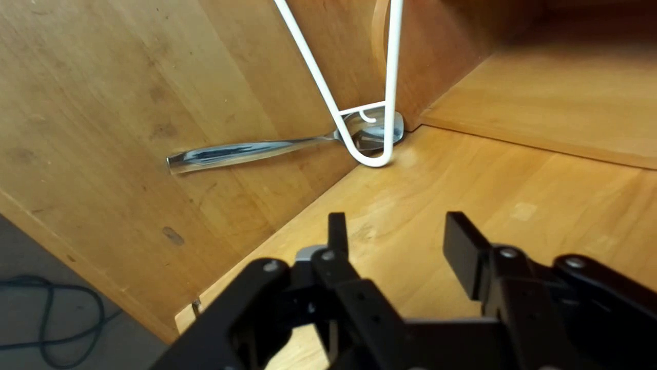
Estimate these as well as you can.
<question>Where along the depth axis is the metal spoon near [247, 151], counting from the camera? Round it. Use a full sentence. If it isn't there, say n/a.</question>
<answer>The estimated depth of the metal spoon near [247, 151] from the camera is 30 centimetres.</answer>
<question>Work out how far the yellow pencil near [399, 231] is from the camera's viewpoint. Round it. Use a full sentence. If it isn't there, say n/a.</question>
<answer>n/a</answer>
